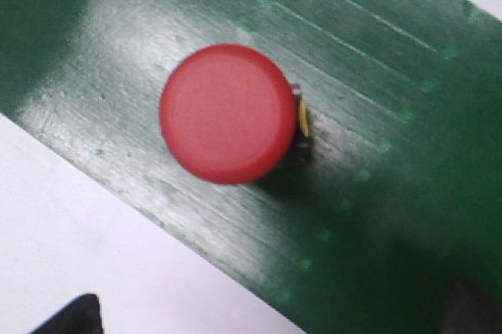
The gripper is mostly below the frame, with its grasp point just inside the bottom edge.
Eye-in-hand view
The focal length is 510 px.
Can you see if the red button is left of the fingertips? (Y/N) Y
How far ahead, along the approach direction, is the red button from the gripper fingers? 2.1 centimeters
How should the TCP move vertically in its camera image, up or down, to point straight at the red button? Up
